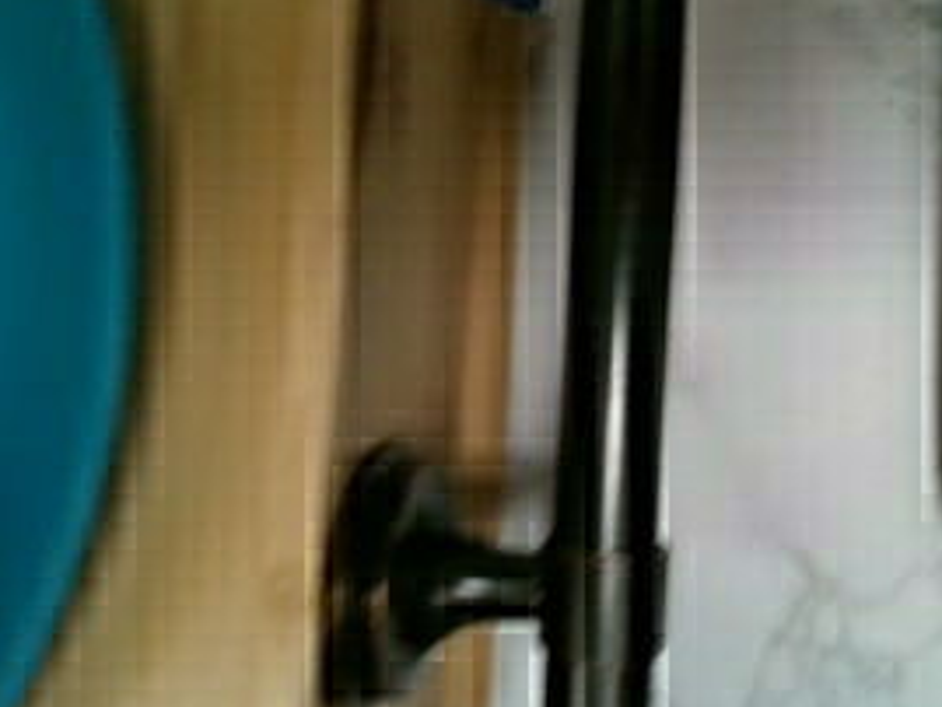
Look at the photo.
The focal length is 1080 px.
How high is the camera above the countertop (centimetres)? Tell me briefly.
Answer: The camera is at 29.3 centimetres.
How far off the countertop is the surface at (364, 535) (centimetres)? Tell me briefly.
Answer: Its height is 10.3 centimetres.
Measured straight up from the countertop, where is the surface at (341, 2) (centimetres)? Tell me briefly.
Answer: It's 12.8 centimetres up.
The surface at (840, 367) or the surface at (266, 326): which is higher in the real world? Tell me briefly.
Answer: It's the surface at (266, 326).
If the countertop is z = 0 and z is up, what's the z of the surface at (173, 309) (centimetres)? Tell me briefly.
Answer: Its height is 13.0 centimetres.
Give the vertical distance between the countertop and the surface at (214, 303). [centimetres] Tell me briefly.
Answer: It's 13.0 centimetres up.
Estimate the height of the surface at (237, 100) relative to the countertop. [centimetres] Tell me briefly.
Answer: Its height is 12.9 centimetres.
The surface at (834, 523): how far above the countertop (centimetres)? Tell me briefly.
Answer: Its height is 0.0 centimetres.
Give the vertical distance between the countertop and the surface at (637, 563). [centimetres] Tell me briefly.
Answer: Its height is 8.9 centimetres.
